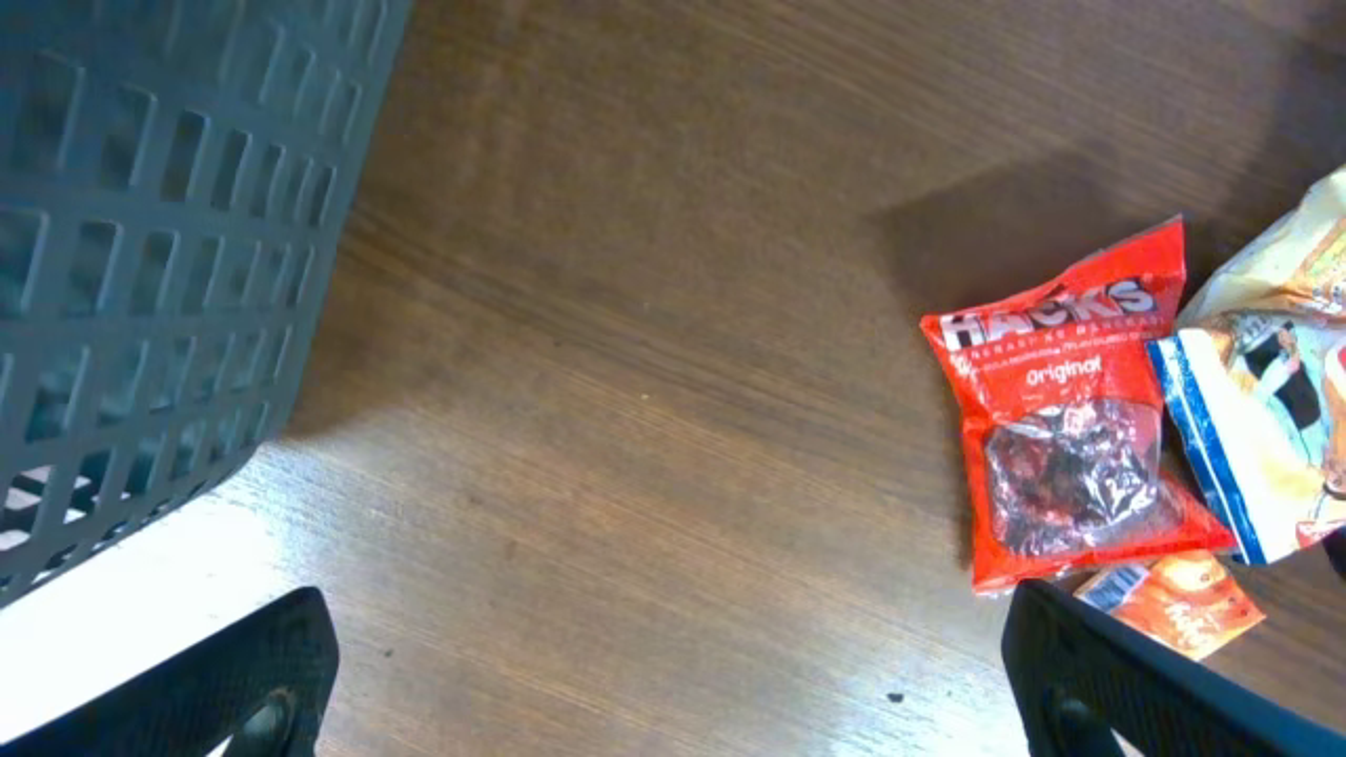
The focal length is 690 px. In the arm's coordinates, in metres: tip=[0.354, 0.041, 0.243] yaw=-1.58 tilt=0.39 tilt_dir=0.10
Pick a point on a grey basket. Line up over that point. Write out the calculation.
Grey basket: at (190, 106)
Spot straight below the gripper: (696, 411)
Gap right in the picture: about -0.147 m
Gap up in the picture: about 0.104 m
Picture right, in the arm's axes = (cos(yaw), sin(yaw)) = (cos(-1.58), sin(-1.58)) = (-0.009, -1.000)
Picture up, in the arm's axes = (-sin(yaw), cos(yaw)) = (1.000, -0.009)
Move = gap right * picture right + gap up * picture up = -0.147 * (-0.009, -1.000) + 0.104 * (1.000, -0.009) = (0.105, 0.146) m
Target = tip + move = (0.354, 0.041) + (0.105, 0.146) = (0.459, 0.187) m
Length of the move = sqrt(0.105^2 + 0.146^2) = 0.180 m
Already lined up (within 0.02 m)? 0.180 >= 0.02, so no
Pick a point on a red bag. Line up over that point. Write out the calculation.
Red bag: at (1077, 505)
Spot straight below the gripper: (696, 411)
Gap right in the picture: about 0.174 m
Gap up in the picture: about -0.035 m
Picture right, in the arm's axes = (cos(yaw), sin(yaw)) = (cos(-1.58), sin(-1.58)) = (-0.009, -1.000)
Picture up, in the arm's axes = (-sin(yaw), cos(yaw)) = (1.000, -0.009)
Move = gap right * picture right + gap up * picture up = 0.174 * (-0.009, -1.000) + (-0.035) * (1.000, -0.009) = (-0.037, -0.174) m
Target = tip + move = (0.354, 0.041) + (-0.037, -0.174) = (0.317, -0.133) m
Length of the move = sqrt((-0.037)^2 + (-0.174)^2) = 0.178 m
Already lined up (within 0.02 m)? 0.178 >= 0.02, so no
